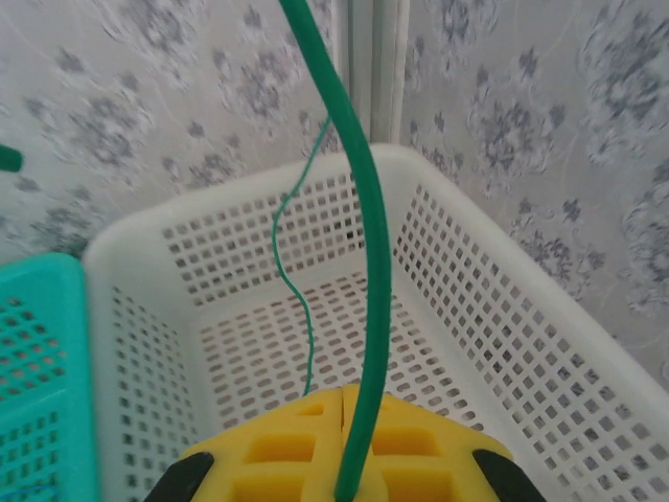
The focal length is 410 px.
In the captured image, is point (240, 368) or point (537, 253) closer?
point (537, 253)

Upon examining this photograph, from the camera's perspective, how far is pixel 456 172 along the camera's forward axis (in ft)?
1.015

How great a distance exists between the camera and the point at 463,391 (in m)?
0.302

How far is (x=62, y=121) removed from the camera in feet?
0.831

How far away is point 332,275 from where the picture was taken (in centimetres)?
38.1

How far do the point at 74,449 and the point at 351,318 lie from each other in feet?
0.709

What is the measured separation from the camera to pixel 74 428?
0.612 ft

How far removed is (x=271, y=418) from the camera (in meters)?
0.074

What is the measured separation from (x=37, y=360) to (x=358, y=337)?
0.783ft

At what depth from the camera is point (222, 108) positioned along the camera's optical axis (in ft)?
0.988

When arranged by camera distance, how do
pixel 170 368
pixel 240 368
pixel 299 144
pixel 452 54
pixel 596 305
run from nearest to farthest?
1. pixel 596 305
2. pixel 452 54
3. pixel 170 368
4. pixel 240 368
5. pixel 299 144

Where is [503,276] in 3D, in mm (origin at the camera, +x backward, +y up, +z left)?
(-263, -16, -108)

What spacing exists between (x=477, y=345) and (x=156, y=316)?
240 millimetres

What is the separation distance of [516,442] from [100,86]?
1.163 feet

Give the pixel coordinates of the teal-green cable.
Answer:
[371, 261]

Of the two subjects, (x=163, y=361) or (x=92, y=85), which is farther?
(x=163, y=361)

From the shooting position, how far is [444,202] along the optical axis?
0.304 meters

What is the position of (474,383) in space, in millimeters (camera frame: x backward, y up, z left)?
(-301, -98, -102)
